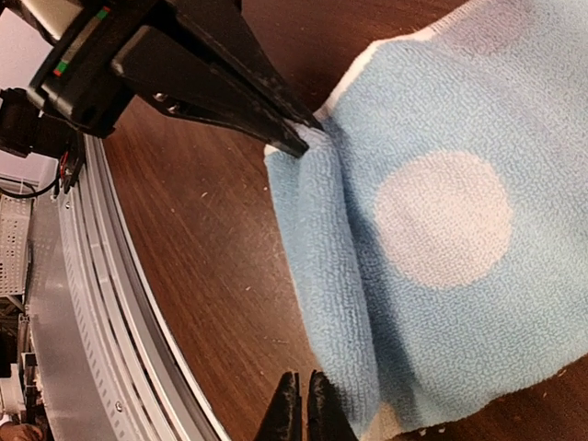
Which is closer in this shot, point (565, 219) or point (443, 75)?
point (565, 219)

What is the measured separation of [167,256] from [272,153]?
0.111 metres

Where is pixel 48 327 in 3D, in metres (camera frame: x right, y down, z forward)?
(-0.423, 0.184, 0.400)

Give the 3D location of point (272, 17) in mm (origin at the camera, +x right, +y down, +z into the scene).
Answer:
(-14, -132, 174)

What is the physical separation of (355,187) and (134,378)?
0.222 m

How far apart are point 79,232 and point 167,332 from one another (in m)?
0.223

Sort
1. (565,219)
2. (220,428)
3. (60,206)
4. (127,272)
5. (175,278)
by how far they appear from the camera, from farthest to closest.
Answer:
(60,206)
(127,272)
(175,278)
(220,428)
(565,219)

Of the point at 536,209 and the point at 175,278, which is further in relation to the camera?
the point at 175,278

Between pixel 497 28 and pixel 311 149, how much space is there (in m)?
0.088

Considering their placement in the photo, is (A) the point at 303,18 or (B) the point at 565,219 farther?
(A) the point at 303,18

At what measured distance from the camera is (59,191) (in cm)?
42.2

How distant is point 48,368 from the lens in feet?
1.322

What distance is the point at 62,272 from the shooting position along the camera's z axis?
1.150ft

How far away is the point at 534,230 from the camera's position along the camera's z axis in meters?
0.073

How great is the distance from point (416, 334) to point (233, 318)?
9.4 centimetres

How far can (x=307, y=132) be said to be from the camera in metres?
0.116

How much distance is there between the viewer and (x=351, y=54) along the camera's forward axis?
0.443 feet

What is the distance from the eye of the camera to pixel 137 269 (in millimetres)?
218

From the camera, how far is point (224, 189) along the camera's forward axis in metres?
0.170

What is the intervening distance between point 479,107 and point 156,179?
8.29 inches

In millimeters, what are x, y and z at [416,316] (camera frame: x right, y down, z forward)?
(40, 31, 94)

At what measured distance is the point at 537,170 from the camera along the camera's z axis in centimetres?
7.3

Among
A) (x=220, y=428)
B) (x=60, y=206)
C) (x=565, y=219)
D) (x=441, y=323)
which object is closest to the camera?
(x=565, y=219)
